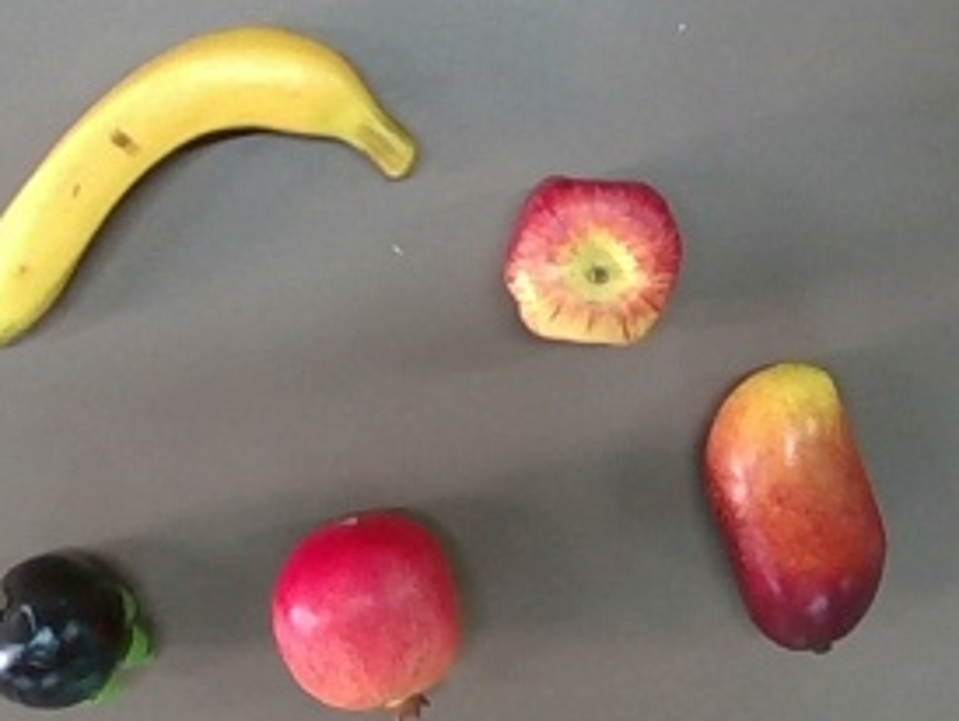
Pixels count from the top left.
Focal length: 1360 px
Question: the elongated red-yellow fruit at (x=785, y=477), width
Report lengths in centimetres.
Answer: 6.1 centimetres.

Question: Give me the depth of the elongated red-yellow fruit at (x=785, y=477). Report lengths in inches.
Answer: 21.1 inches.

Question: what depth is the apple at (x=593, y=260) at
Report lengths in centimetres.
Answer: 50.2 centimetres.

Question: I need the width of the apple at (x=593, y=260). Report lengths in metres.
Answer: 0.062 metres.

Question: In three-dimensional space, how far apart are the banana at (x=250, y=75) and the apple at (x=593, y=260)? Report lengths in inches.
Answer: 5.7 inches.

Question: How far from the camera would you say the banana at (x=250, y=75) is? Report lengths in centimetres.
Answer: 50.9 centimetres.

